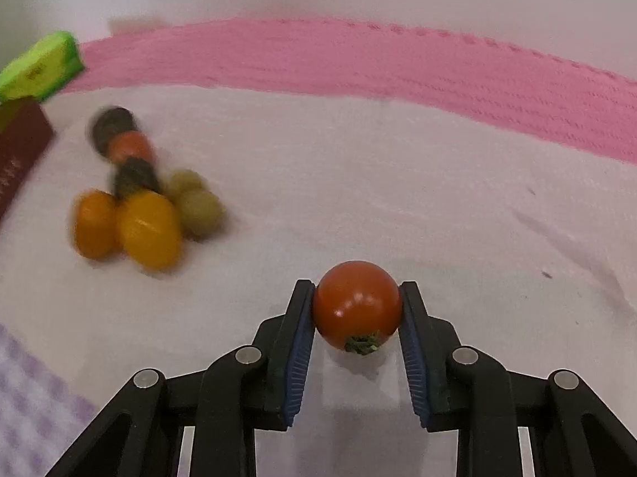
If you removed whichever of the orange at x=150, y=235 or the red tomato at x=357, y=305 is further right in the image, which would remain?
the orange

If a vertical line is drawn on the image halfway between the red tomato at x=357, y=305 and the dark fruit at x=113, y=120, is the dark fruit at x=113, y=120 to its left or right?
left

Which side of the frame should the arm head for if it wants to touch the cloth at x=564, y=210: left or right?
right

